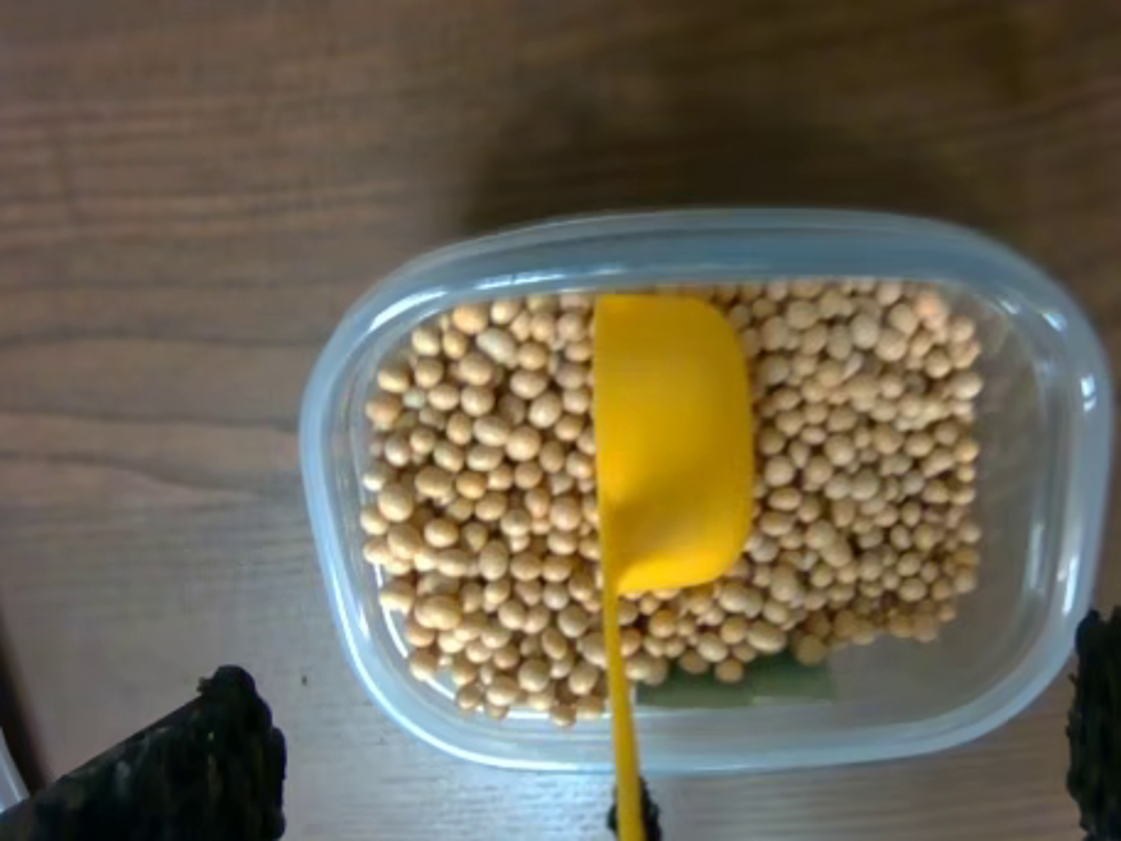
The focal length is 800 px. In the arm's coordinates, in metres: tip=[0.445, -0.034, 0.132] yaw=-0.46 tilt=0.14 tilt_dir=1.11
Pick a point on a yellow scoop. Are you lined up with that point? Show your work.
Yellow scoop: at (673, 418)
Spot straight below the gripper: (648, 534)
Gap right in the picture ≈ 0.005 m
Gap up in the picture ≈ 0.020 m
Picture right, in the arm's axes = (cos(yaw), sin(yaw)) = (cos(-0.46), sin(-0.46)) = (0.896, -0.444)
Picture up, in the arm's axes = (-sin(yaw), cos(yaw)) = (0.444, 0.896)
Move = gap right × picture right + gap up × picture up = 0.005 × (0.896, -0.444) + 0.020 × (0.444, 0.896) = (0.013, 0.016) m
Target = tip + move = (0.445, -0.034) + (0.013, 0.016) = (0.458, -0.018) m
Length of the move = √(0.013² + 0.016²) = 0.021 m
Lined up (within 0.02 m)? 0.021 ≥ 0.02, so no
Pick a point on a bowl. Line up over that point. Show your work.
Bowl: at (913, 697)
Spot straight below the gripper: (648, 534)
Gap right in the picture ≈ 0.061 m
Gap up in the picture ≈ -0.049 m
Picture right, in the arm's axes = (cos(yaw), sin(yaw)) = (cos(-0.46), sin(-0.46)) = (0.896, -0.444)
Picture up, in the arm's axes = (-sin(yaw), cos(yaw)) = (0.444, 0.896)
Move = gap right × picture right + gap up × picture up = 0.061 × (0.896, -0.444) + (-0.049) × (0.444, 0.896) = (0.033, -0.071) m
Target = tip + move = (0.445, -0.034) + (0.033, -0.071) = (0.478, -0.105) m
Length of the move = √(0.033² + (-0.071)²) = 0.078 m
Lined up already (within 0.02 m)? 0.078 ≥ 0.02, so no
